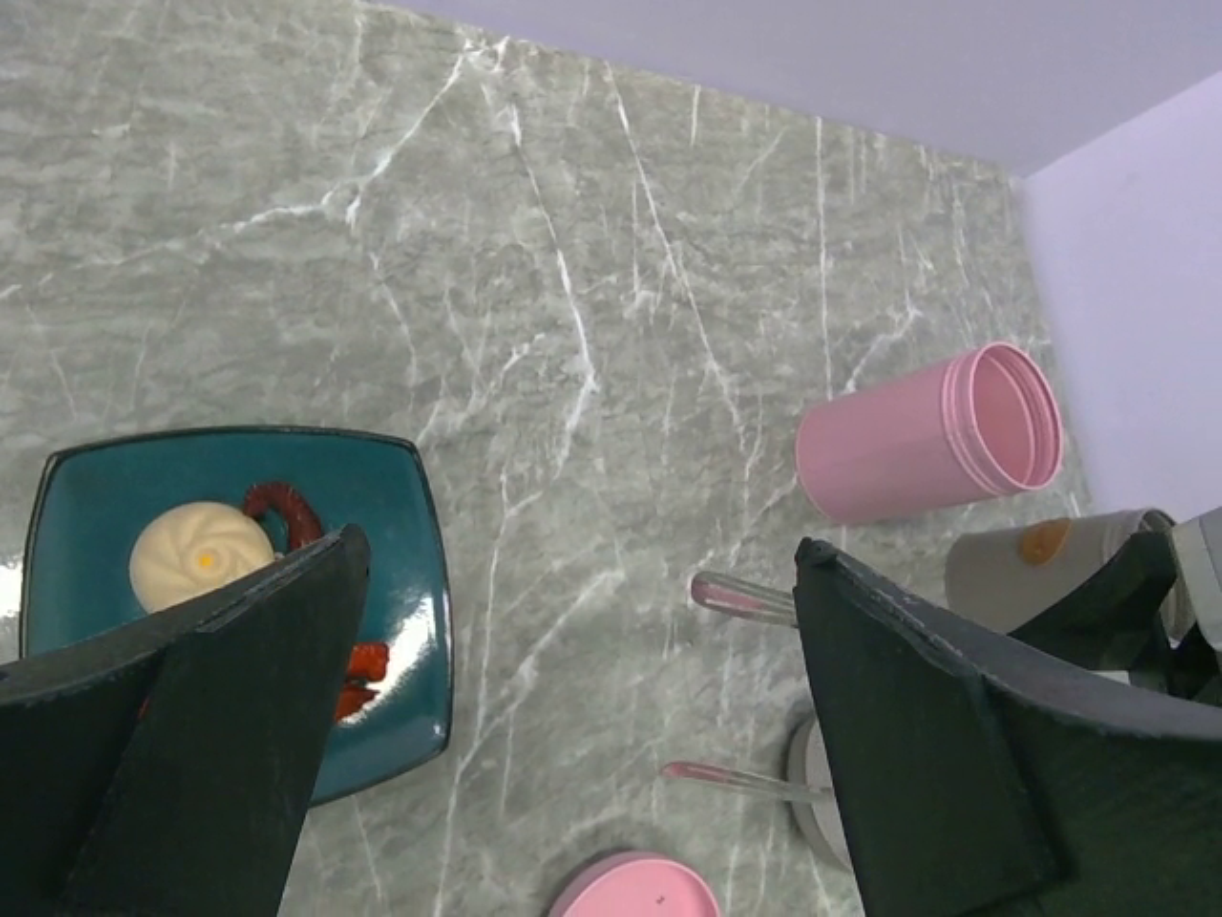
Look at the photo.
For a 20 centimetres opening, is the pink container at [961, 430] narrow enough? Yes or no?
yes
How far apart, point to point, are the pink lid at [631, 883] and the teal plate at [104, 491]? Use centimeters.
approximately 35.0 centimetres
